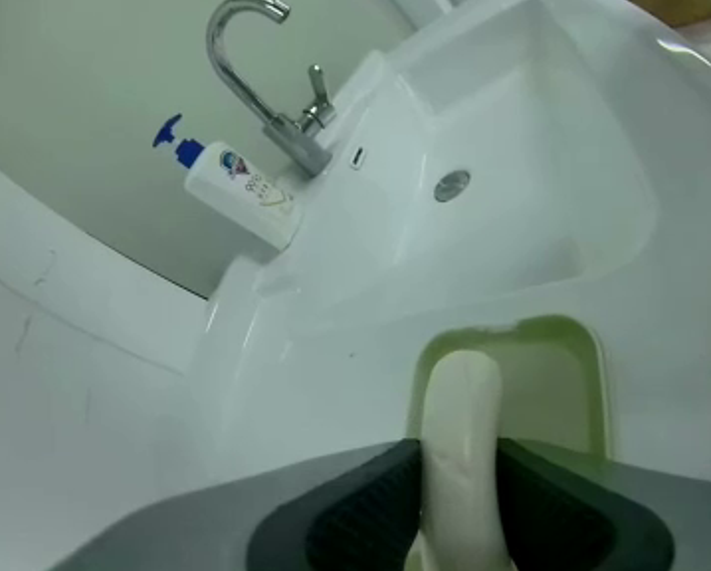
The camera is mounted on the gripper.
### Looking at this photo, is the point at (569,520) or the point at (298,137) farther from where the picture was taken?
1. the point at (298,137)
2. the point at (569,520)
1

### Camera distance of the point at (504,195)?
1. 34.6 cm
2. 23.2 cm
1

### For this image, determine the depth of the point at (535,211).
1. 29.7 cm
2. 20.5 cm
1

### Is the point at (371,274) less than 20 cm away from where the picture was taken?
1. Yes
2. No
2

